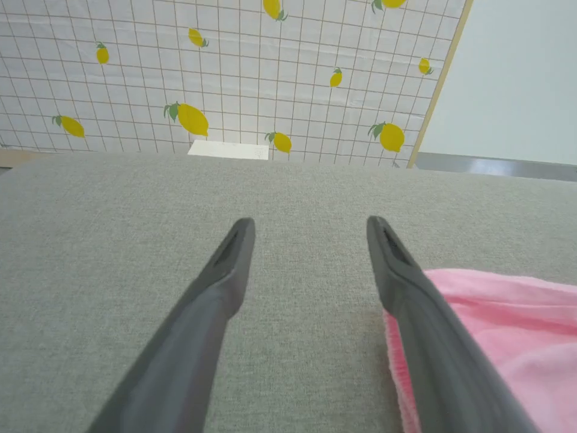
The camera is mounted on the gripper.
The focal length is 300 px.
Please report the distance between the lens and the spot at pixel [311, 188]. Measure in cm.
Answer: approx. 33.5 cm
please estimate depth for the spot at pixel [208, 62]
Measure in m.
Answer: approx. 0.740 m
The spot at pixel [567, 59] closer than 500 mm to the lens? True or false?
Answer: false
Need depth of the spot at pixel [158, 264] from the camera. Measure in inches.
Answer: approx. 9.1 in
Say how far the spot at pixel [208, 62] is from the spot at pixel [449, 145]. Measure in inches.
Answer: approx. 35.8 in
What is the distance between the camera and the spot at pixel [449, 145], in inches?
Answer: approx. 43.5 in
